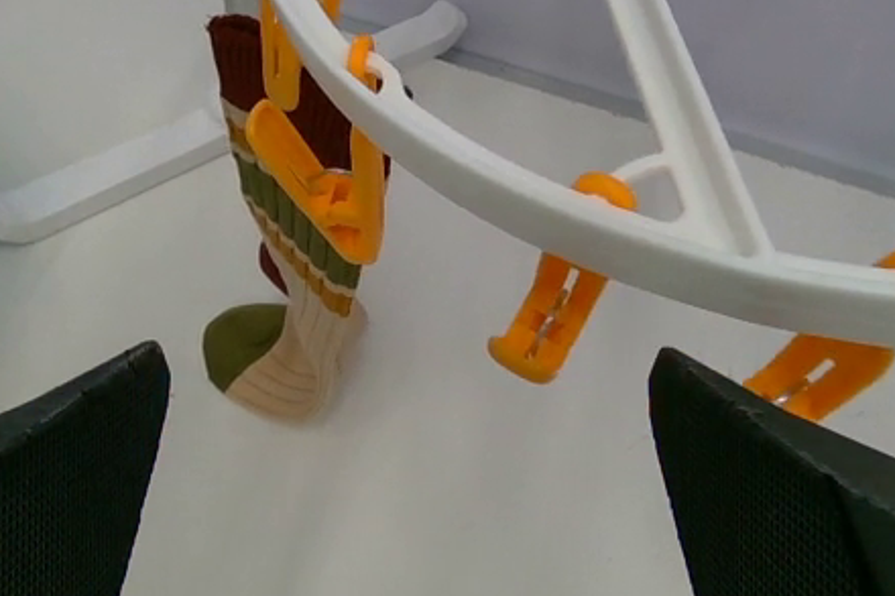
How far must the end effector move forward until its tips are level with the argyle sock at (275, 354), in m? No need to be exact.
roughly 0.17 m
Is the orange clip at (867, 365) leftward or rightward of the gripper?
right
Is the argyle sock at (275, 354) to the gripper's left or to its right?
left
